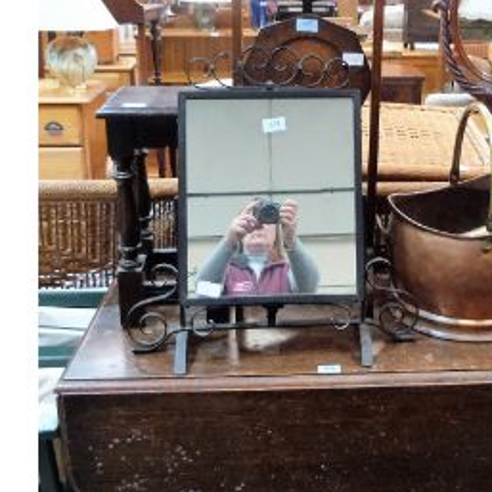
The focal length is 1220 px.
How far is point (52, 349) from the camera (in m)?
2.52
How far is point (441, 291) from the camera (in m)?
2.28
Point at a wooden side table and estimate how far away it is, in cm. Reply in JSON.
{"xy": [131, 177], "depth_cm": 230.8}
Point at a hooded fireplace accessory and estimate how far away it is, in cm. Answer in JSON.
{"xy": [473, 249], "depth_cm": 222.2}
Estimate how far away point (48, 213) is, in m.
2.68
